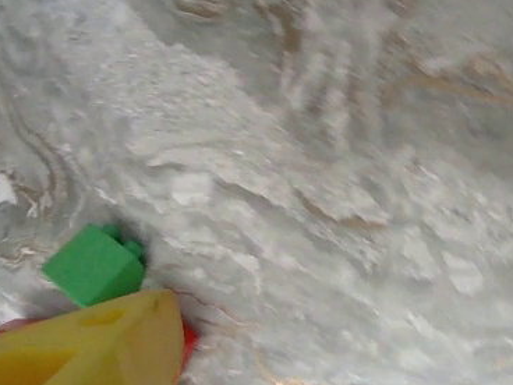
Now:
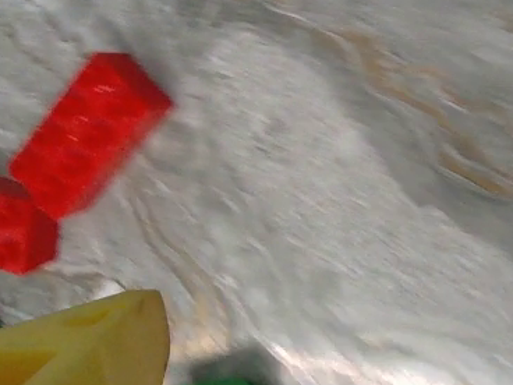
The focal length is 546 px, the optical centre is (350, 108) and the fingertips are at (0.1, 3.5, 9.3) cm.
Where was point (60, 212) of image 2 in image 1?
out of view
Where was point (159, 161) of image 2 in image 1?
[19, 70]
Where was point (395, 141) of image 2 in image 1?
[147, 2]
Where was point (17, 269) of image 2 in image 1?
out of view
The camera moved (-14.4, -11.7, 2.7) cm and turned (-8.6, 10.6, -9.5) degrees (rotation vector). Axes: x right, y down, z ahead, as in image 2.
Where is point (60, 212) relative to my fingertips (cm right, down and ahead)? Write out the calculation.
Same point in image 1: out of view, so can't triangulate
Depth by eye ≈ 21.7 cm
Right of the camera = (x - centre x) · depth / focal length = (60 - 350) · 21.7 / 546 = -11.5 cm
Down from the camera = (y - centre y) · depth / focal length = (212 - 108) · 21.7 / 546 = 4.1 cm
Offset = (right, down, depth) - fingertips = (-11.5, 4.1, 21.7) - (0.1, 3.5, 9.3) = (-11.6, 0.6, 12.4) cm
Would the fingertips close on that exact spot? no
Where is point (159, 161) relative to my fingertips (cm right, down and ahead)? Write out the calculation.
Same point in image 1: (19, 70)
Lens distortion: small
Corrected for the turn = (19, 70) rotated by (8.6, -10.6, 9.5) degrees = (-132, -100)
Parallax in x = -132 - 159 = -291 px
Pixels from centre = -132 - 350 = -482 px
Depth = (focal length · move right - pixels from centre · move ahead) / parallax = (546 · (-14.4) - (-482) · 2.7) / (-291) = (-7862.4 - (-1301.4)) / (-291) = -6561 / (-291) = 22.5 cm
Right of the camera = (x - centre x) · depth / focal length = (159 - 350) · 22.5 / 546 = -7.9 cm
Down from the camera = (y - centre y) · depth / focal length = (161 - 108) · 22.5 / 546 = 2.2 cm
Offset = (right, down, depth) - fingertips = (-7.9, 2.2, 22.5) - (0.1, 3.5, 9.3) = (-8.0, -1.3, 13.2) cm
Would the fingertips close on that exact spot? no
